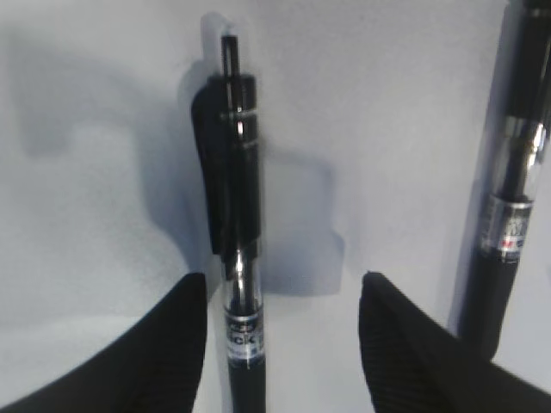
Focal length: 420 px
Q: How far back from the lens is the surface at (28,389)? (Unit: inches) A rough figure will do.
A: 5 in
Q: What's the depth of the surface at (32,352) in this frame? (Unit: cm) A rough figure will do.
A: 13 cm
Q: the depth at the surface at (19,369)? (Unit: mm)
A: 128 mm
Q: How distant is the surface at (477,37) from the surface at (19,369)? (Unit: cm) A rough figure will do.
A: 16 cm
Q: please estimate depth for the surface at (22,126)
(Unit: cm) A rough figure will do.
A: 10 cm
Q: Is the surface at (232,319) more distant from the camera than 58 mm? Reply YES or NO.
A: YES
